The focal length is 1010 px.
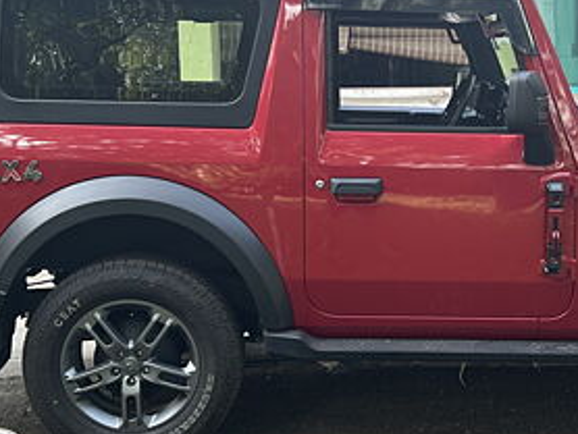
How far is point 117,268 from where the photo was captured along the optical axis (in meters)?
4.12

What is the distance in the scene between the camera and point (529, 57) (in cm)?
403

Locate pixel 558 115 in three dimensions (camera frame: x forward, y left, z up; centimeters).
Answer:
(398, -108, 41)

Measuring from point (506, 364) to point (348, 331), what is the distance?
2.21 feet

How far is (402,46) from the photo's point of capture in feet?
13.6

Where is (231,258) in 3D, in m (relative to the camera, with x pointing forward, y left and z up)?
(4.01, 0.22, -0.16)

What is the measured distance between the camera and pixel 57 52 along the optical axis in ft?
13.6

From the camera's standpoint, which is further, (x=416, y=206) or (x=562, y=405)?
(x=562, y=405)

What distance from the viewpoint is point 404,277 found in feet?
13.3

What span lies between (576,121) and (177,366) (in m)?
1.91

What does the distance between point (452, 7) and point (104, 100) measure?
56.9 inches

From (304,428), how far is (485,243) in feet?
4.08

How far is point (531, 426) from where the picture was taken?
14.5 ft

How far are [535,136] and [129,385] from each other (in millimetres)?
1895

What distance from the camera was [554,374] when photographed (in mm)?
5157

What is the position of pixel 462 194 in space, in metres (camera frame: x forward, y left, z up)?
(3.96, -0.69, 0.09)

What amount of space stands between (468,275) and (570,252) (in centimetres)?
42

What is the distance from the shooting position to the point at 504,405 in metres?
4.72

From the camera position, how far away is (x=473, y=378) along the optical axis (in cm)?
515
